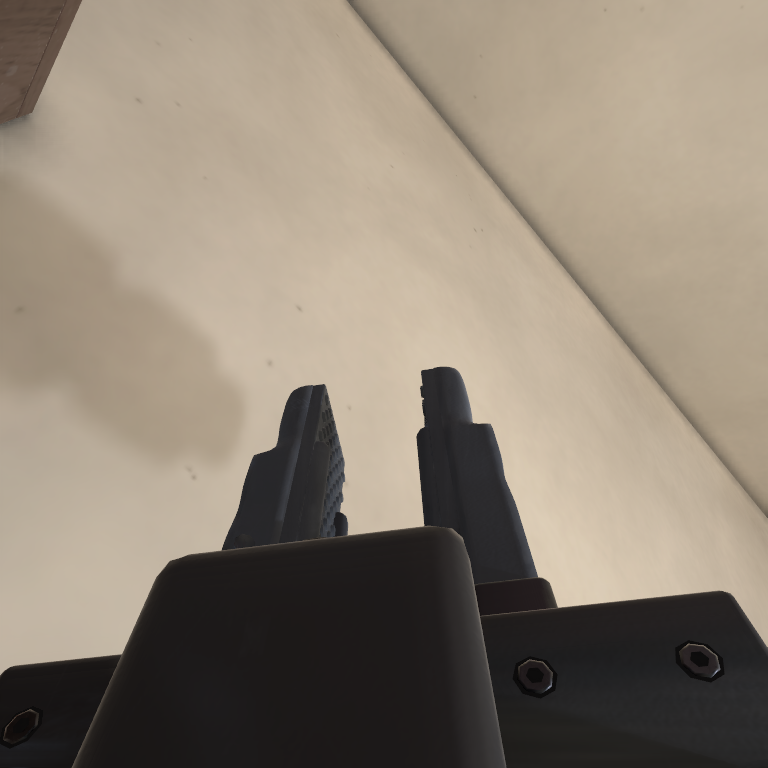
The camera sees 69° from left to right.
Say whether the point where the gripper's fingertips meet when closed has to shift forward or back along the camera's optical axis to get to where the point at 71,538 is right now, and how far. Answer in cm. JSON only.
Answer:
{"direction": "forward", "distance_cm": 17.2}

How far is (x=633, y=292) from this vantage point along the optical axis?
1.32 metres

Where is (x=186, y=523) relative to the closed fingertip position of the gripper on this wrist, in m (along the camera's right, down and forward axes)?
(-0.135, 0.086, 0.226)

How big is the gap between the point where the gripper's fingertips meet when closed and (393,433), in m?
0.43

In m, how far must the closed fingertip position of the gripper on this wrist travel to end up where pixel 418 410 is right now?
0.48

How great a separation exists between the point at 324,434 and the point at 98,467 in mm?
281

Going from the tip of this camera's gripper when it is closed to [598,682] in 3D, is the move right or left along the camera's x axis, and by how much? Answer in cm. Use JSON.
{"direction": "right", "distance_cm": 2.4}

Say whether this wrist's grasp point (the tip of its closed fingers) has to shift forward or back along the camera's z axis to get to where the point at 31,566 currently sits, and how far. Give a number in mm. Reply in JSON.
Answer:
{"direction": "forward", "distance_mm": 152}

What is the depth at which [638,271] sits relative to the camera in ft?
4.23

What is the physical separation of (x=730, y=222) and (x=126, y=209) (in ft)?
3.92

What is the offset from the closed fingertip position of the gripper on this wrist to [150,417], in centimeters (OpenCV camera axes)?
(-16.6, 1.4, 24.2)

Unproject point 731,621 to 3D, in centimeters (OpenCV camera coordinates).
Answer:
(4.0, 2.7, 6.4)

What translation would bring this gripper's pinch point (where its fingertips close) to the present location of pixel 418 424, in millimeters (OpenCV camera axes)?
(40, 36, 469)

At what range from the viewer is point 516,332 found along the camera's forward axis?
37.23 inches

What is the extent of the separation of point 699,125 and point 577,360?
1.672ft

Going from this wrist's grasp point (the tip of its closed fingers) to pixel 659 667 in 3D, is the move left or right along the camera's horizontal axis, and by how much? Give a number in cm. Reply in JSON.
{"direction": "right", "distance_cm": 3.1}

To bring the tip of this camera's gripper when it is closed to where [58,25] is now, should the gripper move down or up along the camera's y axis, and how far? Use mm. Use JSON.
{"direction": "up", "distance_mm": 253}

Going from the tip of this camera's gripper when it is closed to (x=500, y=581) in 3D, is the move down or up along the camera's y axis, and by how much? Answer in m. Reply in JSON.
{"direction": "down", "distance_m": 0.020}

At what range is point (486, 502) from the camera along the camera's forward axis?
10.1 centimetres

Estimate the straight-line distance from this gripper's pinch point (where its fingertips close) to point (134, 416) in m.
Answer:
0.29
